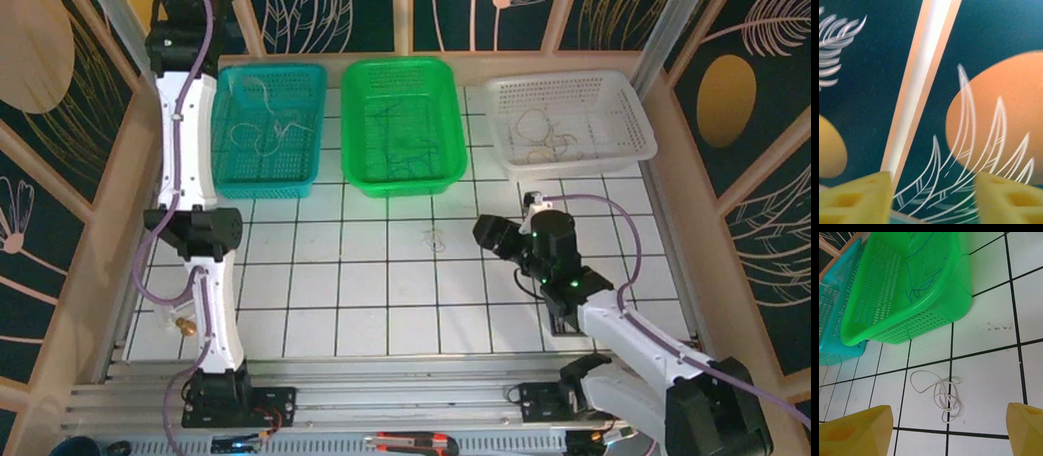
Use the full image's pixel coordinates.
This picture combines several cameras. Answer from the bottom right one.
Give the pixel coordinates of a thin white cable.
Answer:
(941, 396)

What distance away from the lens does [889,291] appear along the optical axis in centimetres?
43.9

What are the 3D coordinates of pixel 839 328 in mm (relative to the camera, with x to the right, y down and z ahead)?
(-202, -35, 422)

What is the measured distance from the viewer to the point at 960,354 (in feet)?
0.871

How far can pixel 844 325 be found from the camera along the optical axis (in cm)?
35.1

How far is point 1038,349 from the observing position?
193 mm

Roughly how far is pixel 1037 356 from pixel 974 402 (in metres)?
0.090

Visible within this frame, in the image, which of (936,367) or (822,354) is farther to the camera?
(822,354)

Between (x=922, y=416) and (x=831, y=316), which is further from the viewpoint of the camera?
(x=831, y=316)

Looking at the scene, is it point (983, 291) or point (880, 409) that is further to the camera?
point (983, 291)

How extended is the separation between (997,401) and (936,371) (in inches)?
4.19

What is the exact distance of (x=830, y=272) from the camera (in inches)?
25.39

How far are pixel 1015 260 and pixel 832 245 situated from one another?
57.6cm

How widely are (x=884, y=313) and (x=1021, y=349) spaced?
0.991 ft

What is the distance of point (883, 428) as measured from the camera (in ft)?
0.273

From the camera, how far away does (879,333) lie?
30.2 cm

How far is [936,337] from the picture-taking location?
314 millimetres

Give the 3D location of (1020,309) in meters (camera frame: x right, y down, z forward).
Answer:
(0.114, -0.043, 0.225)
